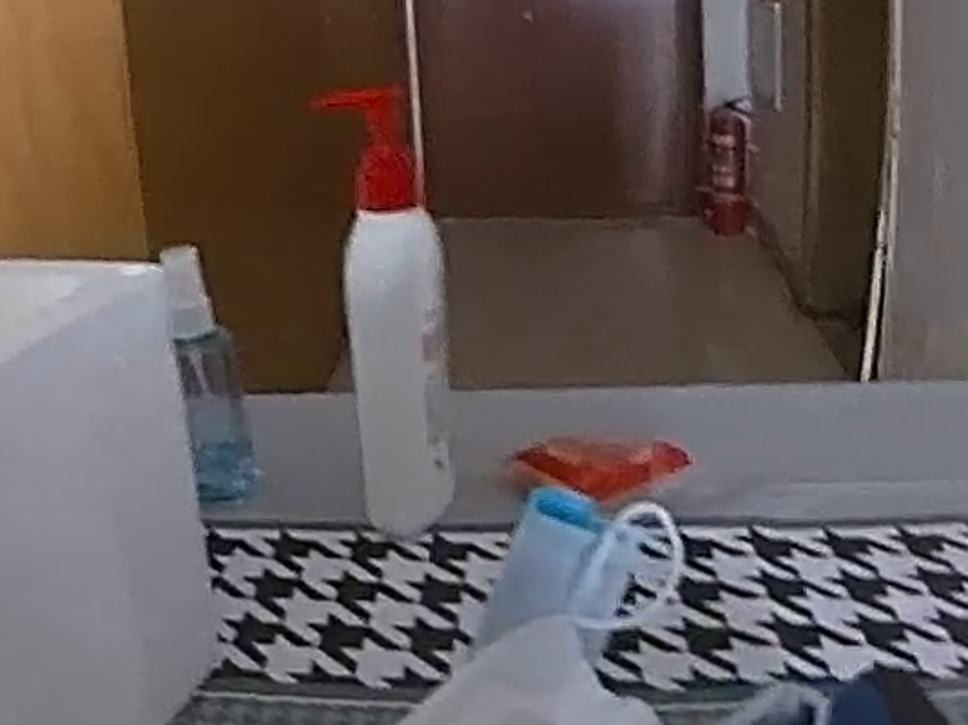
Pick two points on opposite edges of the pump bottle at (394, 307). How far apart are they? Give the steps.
True size ≈ 19.9 cm
Endpoints: (369, 89), (421, 532)
Size in pixels = √((421 − 369)² + (532 − 89)²) = 446 px
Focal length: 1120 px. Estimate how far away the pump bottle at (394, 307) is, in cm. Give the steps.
Distance from the camera = focal length × true size ÷ size in pixels = 1120 × 19.9 ÷ 446 = 50.0 cm
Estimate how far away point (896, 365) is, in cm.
207.3
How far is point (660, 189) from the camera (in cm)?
393.0
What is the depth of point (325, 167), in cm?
264.9
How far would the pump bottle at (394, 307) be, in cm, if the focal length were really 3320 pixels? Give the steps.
Distance from the camera = focal length × true size ÷ size in pixels = 3320 × 19.9 ÷ 446 = 148.1 cm
